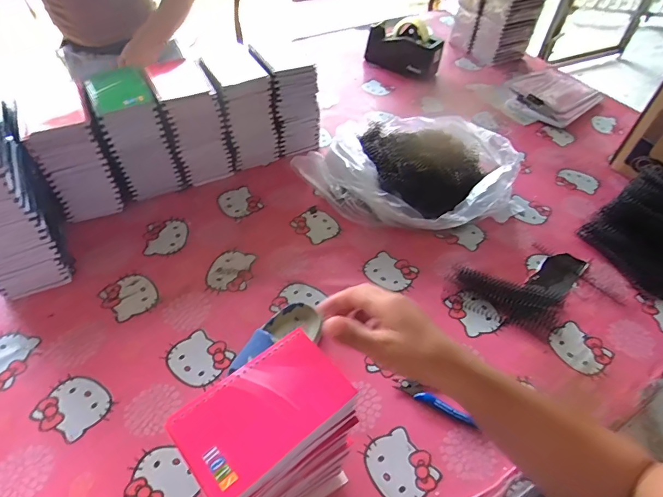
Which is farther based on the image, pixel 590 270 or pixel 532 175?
pixel 532 175

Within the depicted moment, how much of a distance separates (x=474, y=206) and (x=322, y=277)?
0.291 meters

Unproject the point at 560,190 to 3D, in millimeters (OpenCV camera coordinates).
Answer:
(464, -118, 831)

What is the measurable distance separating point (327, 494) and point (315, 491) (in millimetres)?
14

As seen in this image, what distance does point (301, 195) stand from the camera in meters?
0.794

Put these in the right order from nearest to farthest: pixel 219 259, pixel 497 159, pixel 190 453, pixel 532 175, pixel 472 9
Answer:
1. pixel 190 453
2. pixel 219 259
3. pixel 497 159
4. pixel 532 175
5. pixel 472 9

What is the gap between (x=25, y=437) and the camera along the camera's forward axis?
491 millimetres

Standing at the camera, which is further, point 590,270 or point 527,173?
point 527,173

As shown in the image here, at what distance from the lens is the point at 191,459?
30.2 centimetres

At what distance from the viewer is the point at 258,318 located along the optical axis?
2.000 feet

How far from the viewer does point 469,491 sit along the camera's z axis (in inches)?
18.42

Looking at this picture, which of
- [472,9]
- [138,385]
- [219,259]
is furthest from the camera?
[472,9]

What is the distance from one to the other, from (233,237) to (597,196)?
71.8 cm

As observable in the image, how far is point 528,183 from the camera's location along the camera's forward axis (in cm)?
84.1

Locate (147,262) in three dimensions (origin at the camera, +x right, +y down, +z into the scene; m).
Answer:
(-0.300, 0.023, 0.669)

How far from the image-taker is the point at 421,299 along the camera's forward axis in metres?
0.642

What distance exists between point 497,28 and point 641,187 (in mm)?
663

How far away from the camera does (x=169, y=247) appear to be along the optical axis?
693 millimetres

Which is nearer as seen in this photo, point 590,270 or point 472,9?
point 590,270

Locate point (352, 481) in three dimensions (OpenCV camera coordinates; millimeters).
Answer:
(24, 269, 473)

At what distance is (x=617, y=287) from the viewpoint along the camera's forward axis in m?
0.666

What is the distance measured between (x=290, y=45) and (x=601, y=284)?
1.100 meters

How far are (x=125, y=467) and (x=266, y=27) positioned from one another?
182.4cm
